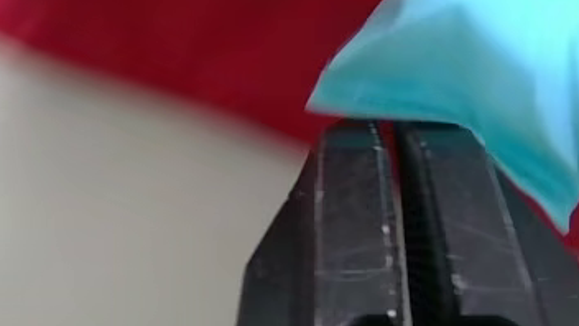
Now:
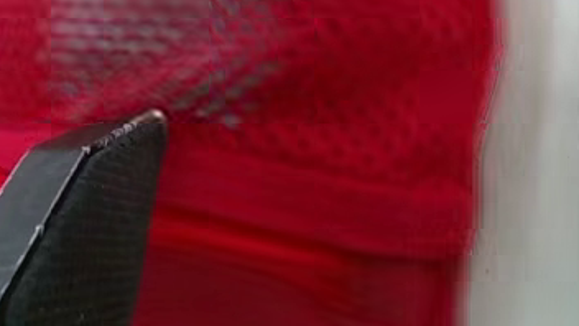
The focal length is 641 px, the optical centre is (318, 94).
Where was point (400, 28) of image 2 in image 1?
out of view
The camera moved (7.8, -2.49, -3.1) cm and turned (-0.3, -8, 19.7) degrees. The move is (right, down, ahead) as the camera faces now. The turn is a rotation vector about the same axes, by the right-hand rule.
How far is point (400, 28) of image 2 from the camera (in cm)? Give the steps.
In image 1: out of view, so can't triangulate
Depth by eye ≈ 9.9 cm
